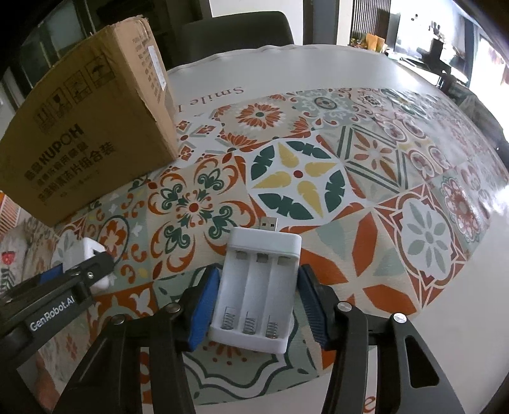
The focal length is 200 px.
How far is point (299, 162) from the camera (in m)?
0.17
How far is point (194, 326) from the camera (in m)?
0.07
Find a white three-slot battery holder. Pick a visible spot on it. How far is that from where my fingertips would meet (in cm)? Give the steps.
Where the fingertips would meet: pixel (259, 273), depth: about 12.9 cm
White three-slot battery holder: pixel (253, 309), depth: about 10.7 cm
Ahead = object depth - fingertip depth = 10.7 - 12.9 = -2.2 cm
Right of the fingertips: about -0.3 cm
Down from the fingertips: about 1.7 cm
Total distance = sqrt(ahead^2 + right^2 + down^2) = sqrt((-2.2)^2 + (-0.3)^2 + 1.7^2) = 2.8 cm
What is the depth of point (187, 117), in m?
0.22
